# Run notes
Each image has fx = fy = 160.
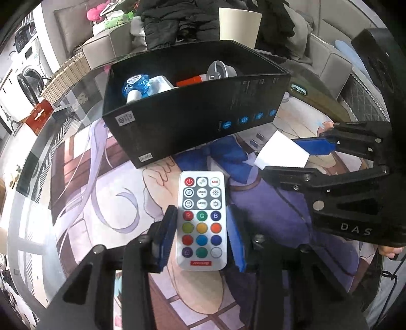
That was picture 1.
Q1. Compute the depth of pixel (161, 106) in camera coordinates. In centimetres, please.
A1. 10.2 cm.

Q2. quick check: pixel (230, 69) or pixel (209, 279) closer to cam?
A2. Pixel (209, 279).

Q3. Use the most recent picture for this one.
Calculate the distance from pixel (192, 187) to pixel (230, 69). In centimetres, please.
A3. 14.0 cm.

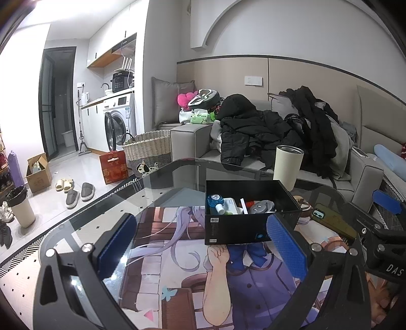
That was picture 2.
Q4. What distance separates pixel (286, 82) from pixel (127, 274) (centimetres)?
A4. 158.8 cm.

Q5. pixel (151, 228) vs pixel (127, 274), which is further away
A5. Pixel (151, 228).

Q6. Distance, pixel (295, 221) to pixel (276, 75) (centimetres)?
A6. 139.6 cm.

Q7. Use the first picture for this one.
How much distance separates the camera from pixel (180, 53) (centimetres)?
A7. 16.0 cm.

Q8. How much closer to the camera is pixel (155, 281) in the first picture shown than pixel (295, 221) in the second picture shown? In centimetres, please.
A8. 13.9 cm.

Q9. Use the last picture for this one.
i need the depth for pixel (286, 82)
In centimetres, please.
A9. 110.2 cm.

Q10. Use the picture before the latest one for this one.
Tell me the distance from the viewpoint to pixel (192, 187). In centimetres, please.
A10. 13.1 cm.

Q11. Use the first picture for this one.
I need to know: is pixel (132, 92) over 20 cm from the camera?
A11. No.

